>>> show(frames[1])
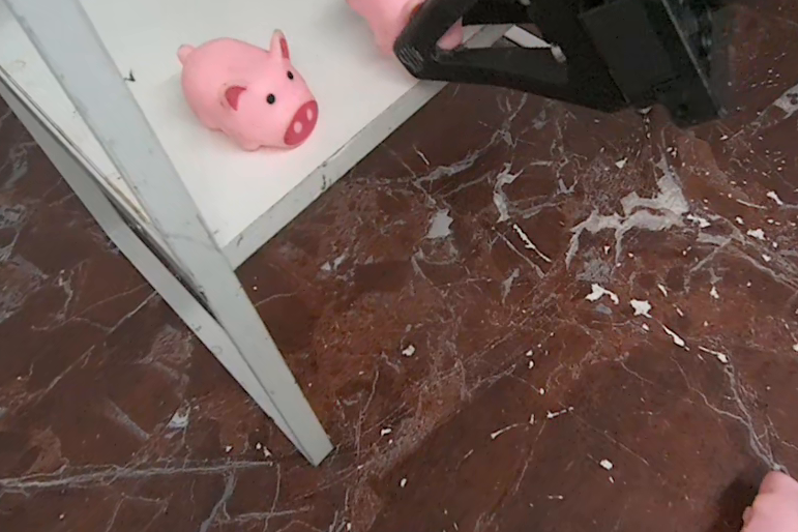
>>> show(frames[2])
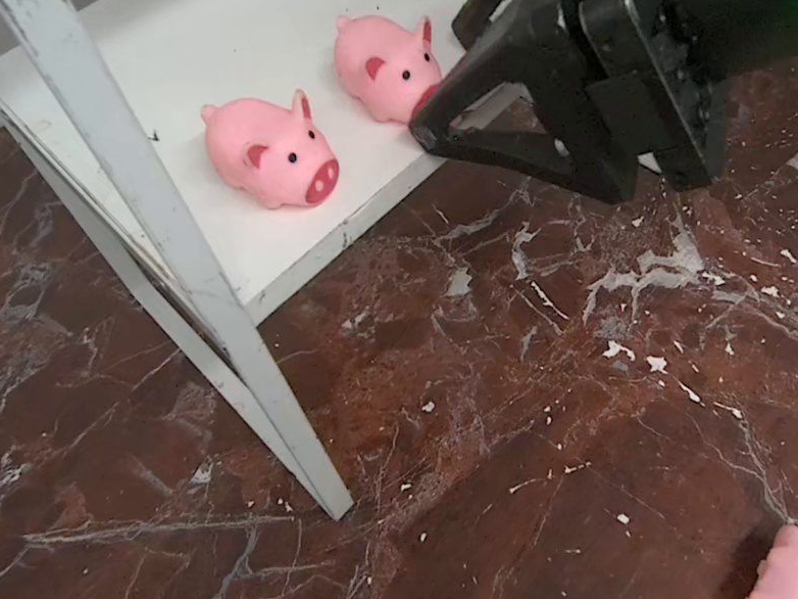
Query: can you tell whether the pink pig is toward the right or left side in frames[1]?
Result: left
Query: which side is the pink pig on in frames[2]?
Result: left
